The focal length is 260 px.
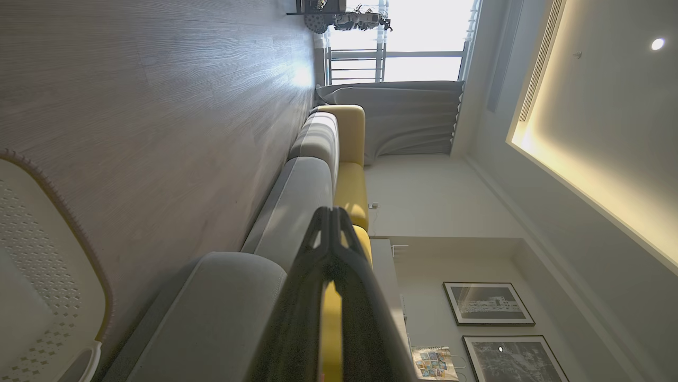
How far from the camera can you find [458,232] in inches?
100.12

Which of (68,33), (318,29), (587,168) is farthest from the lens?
(318,29)

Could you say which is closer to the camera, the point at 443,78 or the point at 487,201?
the point at 487,201

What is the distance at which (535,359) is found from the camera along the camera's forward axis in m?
1.821

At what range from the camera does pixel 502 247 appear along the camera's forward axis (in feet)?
8.535

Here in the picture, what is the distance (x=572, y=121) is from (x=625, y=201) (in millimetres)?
948

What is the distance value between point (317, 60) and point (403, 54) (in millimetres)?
1193

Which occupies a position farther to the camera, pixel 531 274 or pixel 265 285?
pixel 531 274

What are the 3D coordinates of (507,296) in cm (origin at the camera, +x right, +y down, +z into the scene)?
(153.1, 101.2, 228.9)

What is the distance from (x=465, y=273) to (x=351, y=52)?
9.885ft

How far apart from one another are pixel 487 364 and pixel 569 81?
2786 mm

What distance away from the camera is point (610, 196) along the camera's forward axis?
208.9 cm

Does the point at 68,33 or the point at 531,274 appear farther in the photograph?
the point at 531,274

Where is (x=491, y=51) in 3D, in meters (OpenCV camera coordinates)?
(2.085, -1.781, 3.425)

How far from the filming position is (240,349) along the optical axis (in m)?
0.478

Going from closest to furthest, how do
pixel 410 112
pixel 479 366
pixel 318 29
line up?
1. pixel 479 366
2. pixel 318 29
3. pixel 410 112

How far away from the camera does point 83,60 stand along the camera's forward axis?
453mm

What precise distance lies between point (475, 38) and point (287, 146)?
9.964ft

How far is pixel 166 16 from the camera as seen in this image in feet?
2.192

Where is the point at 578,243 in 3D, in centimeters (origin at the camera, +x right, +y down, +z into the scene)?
(216.3, 53.7, 223.8)

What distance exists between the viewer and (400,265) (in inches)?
98.53

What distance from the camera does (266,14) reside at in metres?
1.478

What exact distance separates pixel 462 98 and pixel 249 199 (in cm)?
355.0
